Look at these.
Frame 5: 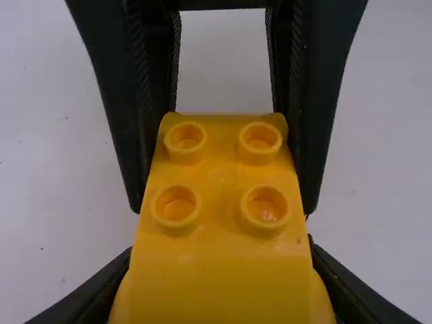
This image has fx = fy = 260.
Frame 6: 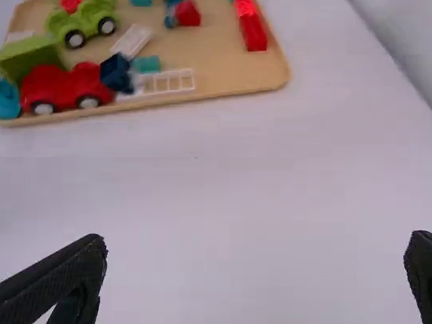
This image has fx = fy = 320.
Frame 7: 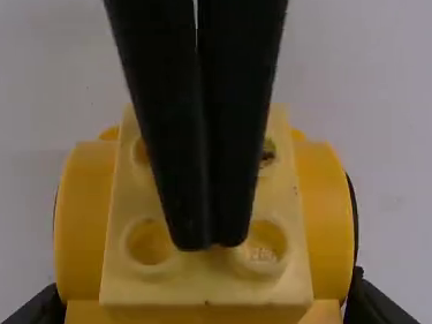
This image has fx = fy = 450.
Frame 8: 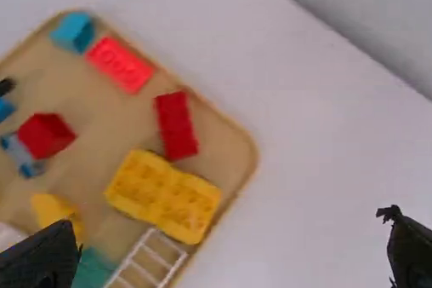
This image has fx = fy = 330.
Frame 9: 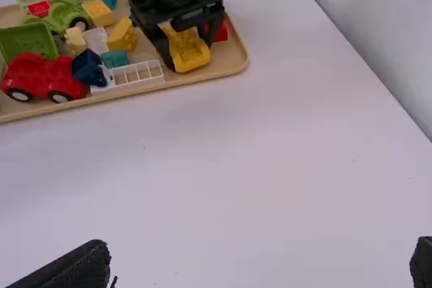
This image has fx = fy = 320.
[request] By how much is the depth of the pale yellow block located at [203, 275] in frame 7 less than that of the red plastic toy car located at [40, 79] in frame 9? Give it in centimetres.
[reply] 32.8 centimeters
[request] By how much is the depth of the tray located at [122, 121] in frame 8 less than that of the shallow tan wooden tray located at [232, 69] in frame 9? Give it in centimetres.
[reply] 13.3 centimeters
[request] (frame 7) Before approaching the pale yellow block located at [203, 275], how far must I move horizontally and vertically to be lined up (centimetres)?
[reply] left by 0.1 centimeters / up by 2.3 centimeters
